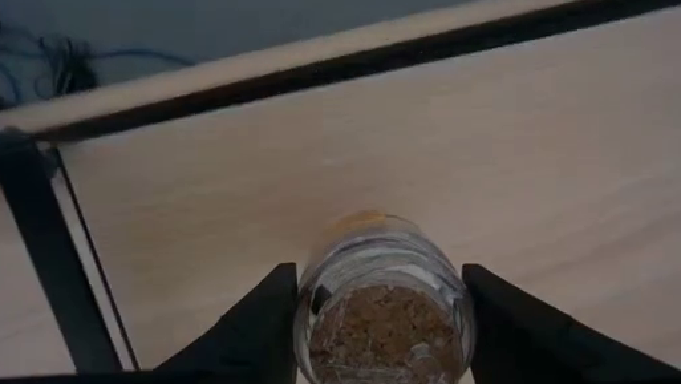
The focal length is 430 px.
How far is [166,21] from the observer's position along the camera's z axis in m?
0.947

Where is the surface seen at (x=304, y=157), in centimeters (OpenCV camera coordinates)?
(-1.3, -1.3, 15.9)

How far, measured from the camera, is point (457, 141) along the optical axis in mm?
173

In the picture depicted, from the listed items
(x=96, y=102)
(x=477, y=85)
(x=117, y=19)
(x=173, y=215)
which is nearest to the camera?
(x=173, y=215)

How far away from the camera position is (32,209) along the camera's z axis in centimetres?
11.9

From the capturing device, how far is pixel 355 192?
165 millimetres

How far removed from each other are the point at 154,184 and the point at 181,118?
0.024 metres

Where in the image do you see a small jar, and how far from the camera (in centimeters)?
(382, 327), 8.0 centimeters

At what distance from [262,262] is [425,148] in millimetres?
77

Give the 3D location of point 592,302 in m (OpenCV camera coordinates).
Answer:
(0.119, 0.052, 0.197)

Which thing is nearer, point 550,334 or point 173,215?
point 550,334

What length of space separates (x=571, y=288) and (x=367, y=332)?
6.03 inches

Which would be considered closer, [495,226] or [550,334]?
[550,334]

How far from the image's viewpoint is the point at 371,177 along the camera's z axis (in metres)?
0.166

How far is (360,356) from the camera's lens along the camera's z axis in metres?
0.081

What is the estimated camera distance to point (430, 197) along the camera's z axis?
0.173 m

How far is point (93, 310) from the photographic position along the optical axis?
0.125 m
